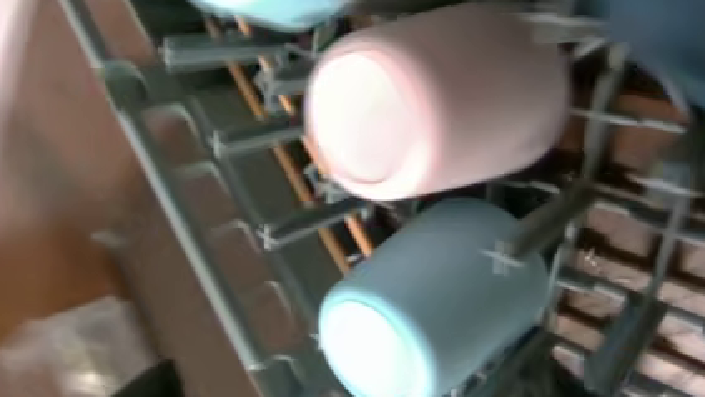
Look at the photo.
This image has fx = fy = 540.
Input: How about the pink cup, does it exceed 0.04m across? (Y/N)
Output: Y.
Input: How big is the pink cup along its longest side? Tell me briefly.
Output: The object referred to as the pink cup is roughly 0.101m long.
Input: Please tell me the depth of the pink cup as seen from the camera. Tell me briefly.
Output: Seen from the camera, the pink cup lies at a depth of 0.164m.
